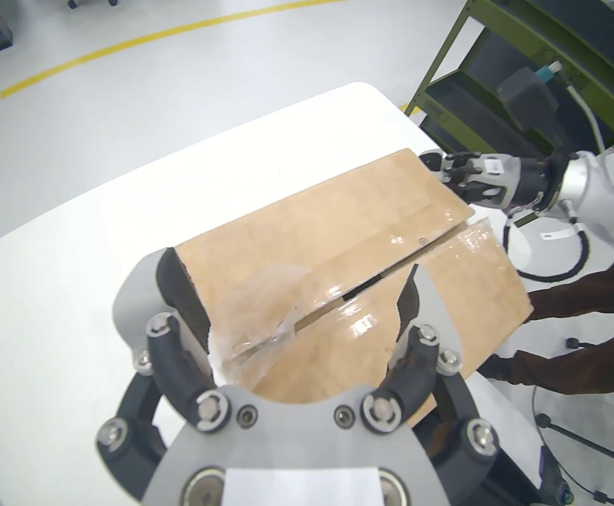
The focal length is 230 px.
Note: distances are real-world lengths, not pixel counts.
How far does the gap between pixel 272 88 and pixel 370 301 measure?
1697 mm

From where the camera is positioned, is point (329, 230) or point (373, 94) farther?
point (373, 94)

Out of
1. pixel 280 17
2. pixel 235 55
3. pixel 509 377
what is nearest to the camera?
pixel 509 377

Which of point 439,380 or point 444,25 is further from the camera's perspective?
point 444,25

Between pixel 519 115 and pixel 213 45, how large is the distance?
2090 millimetres

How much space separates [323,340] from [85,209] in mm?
460

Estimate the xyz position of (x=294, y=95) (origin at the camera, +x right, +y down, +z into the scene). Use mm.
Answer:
(-29, -1046, 1465)

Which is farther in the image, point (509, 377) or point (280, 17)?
point (280, 17)

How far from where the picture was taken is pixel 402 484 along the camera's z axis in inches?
1.81

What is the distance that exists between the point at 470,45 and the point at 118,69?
9.744 ft

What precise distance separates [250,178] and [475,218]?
48.2cm

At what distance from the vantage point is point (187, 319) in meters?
0.091

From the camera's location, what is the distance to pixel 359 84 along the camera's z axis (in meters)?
0.580

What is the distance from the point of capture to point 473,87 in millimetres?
961

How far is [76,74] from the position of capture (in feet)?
4.253

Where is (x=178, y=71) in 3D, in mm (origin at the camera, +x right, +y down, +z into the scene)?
(-778, -1189, 1408)

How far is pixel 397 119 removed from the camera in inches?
21.80

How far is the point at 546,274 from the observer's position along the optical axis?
44.96 inches

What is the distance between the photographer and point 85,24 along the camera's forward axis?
1.488 metres

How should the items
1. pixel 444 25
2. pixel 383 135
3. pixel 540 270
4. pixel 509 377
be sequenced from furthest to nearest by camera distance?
pixel 444 25 → pixel 540 270 → pixel 509 377 → pixel 383 135

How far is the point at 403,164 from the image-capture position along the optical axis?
28.2 centimetres

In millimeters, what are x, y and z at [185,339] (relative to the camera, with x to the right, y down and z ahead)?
(-39, 29, 77)

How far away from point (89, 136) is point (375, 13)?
106.25 inches
